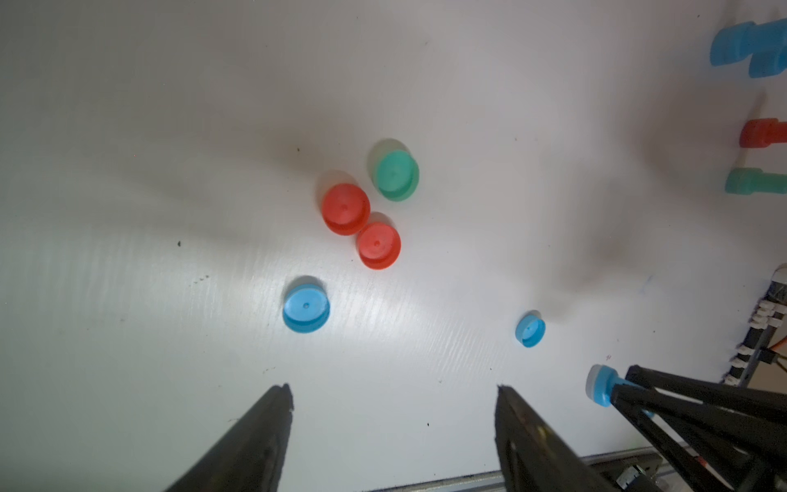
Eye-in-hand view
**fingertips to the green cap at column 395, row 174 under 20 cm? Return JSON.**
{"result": true}

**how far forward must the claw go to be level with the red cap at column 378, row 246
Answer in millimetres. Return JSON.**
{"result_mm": 85}

